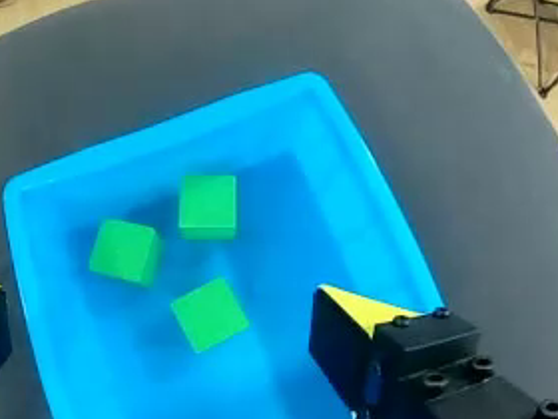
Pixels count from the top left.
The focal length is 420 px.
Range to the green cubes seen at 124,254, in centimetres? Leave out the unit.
20.7
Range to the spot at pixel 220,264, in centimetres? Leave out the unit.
24.1
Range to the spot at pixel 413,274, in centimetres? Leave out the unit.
18.1
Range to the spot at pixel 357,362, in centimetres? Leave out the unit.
10.0
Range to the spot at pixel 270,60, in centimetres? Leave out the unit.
29.1
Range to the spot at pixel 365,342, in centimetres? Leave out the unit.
9.6
